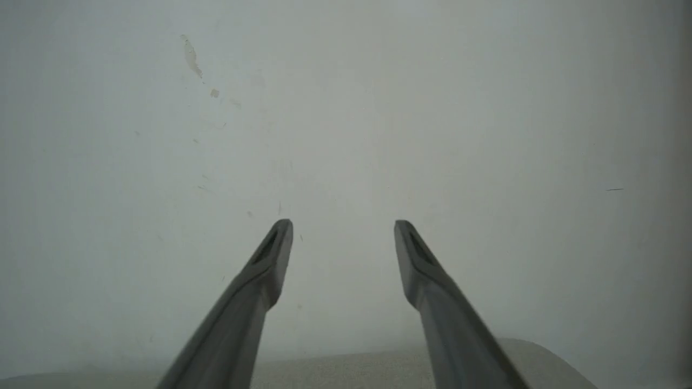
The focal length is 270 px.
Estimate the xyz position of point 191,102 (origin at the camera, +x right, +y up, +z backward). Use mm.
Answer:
(-291, 173, -504)

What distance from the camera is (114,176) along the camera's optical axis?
1.728 ft

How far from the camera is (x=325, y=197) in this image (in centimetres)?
52.2

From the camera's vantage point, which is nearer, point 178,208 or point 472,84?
point 472,84

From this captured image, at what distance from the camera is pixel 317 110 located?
0.501 metres

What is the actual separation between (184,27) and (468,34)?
0.523 m

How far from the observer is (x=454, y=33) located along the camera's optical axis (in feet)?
1.555

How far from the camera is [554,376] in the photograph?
36.1 cm

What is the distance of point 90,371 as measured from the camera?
587 mm

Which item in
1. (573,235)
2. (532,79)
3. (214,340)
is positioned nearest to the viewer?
(214,340)

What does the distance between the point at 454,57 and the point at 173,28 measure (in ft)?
1.714

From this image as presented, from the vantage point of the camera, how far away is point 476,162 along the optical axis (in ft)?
1.660

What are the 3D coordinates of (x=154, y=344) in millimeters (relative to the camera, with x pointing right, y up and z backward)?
(-421, -336, -575)

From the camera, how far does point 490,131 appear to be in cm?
49.7

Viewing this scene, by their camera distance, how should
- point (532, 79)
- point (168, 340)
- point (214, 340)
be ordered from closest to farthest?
1. point (214, 340)
2. point (532, 79)
3. point (168, 340)

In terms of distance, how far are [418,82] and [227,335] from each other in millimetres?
514

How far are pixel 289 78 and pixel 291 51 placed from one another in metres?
0.048

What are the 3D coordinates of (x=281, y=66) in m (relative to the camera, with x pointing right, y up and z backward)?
(-0.116, 0.235, -0.491)

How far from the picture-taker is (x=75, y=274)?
0.557 m

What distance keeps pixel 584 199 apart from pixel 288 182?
0.580m

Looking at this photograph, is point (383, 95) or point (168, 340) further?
point (168, 340)

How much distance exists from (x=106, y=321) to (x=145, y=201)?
30.0 cm

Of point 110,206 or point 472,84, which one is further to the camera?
point 110,206
